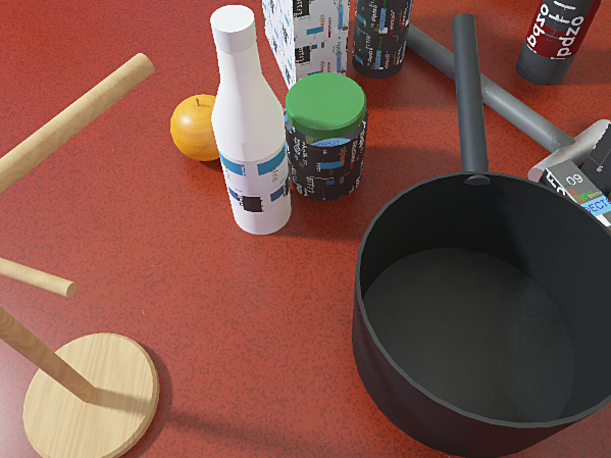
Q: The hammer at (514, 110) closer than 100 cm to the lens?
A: Yes
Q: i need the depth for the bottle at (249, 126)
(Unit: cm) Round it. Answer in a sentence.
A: Relative to the camera, the bottle at (249, 126) sits at a depth of 42 cm.
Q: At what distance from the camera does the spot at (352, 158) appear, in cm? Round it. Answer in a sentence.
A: Along the camera's viewing axis, the spot at (352, 158) is 52 cm out.
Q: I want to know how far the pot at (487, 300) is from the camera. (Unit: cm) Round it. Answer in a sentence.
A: The pot at (487, 300) sits 50 cm from the camera.
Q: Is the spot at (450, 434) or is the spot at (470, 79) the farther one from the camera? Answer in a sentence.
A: Between the spot at (450, 434) and the spot at (470, 79), the more distant from the lens is the spot at (470, 79).
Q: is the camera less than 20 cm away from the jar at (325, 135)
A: No
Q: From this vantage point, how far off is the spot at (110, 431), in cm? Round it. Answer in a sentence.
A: The estimated depth of the spot at (110, 431) from the camera is 43 cm.
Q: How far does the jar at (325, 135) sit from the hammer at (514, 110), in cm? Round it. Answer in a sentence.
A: The real-world distance between the hammer at (514, 110) and the jar at (325, 135) is approximately 25 cm.
